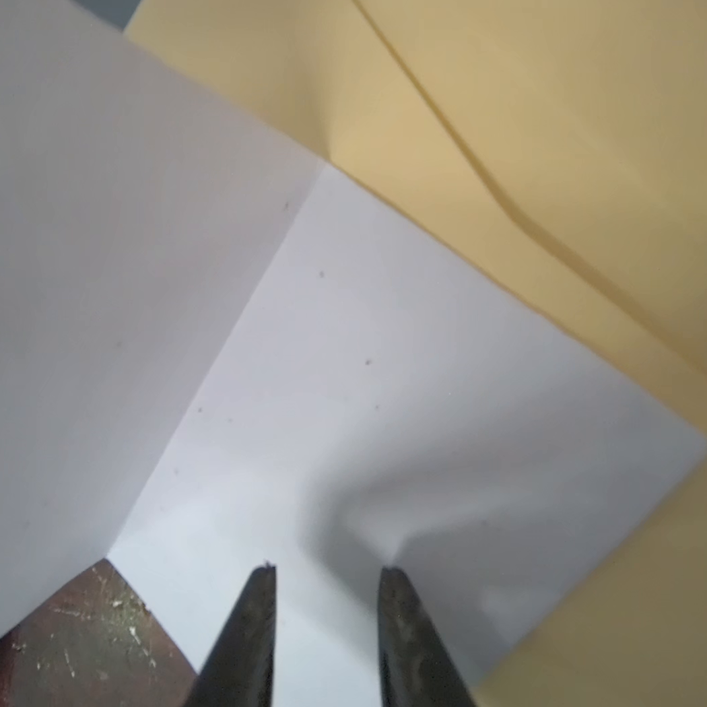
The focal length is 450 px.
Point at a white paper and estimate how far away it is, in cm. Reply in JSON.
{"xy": [402, 425], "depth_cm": 10.0}
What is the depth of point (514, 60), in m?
0.086
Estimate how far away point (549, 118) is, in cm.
8.4
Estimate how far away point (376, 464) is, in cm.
10.3
